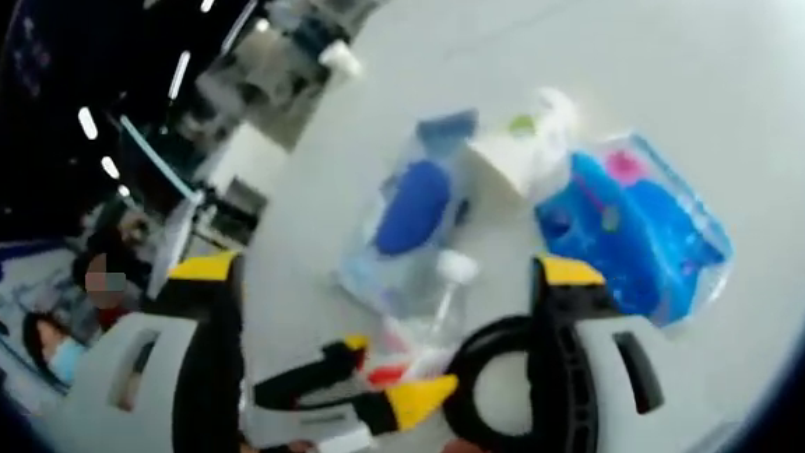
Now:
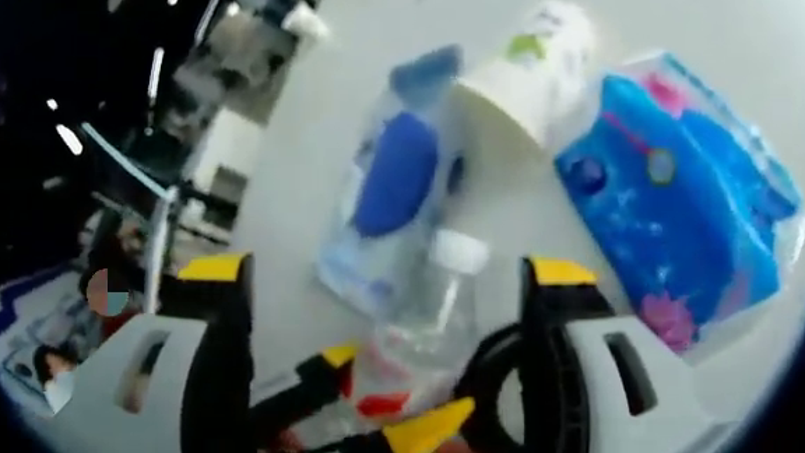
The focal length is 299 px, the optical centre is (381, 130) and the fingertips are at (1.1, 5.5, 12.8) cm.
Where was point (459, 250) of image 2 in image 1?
[458, 266]
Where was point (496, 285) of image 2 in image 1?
[483, 294]
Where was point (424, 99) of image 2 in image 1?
[443, 150]
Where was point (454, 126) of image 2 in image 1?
[464, 176]
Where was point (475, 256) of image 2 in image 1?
[470, 271]
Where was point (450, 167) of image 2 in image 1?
[458, 205]
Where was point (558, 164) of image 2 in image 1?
[537, 211]
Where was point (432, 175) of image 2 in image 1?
[443, 210]
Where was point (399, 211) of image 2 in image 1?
[414, 236]
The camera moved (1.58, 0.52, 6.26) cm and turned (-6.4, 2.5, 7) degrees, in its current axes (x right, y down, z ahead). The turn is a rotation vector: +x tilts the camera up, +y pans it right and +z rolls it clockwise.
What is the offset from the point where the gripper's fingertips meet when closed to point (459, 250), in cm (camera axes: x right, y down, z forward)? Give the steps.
Same point in image 1: (458, 266)
Lens distortion: too large to triangulate
Depth by eye ≈ 13.5 cm
Right of the camera ≈ 3.8 cm
Down from the camera ≈ 5.9 cm
Offset = (right, down, depth) - fingertips = (3.8, 5.9, 13.5) - (1.1, 5.5, 12.8) = (2.7, 0.4, 0.7) cm
If I closed now, would that point be between the fingertips? maybe
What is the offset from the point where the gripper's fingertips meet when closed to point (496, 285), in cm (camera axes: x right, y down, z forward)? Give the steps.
Same point in image 1: (483, 294)
Lens distortion: too large to triangulate
Depth by eye ≈ 14.5 cm
Right of the camera ≈ 6.6 cm
Down from the camera ≈ 8.9 cm
Offset = (right, down, depth) - fingertips = (6.6, 8.9, 14.5) - (1.1, 5.5, 12.8) = (5.5, 3.4, 1.7) cm
If I closed now, would that point be between the fingertips? no
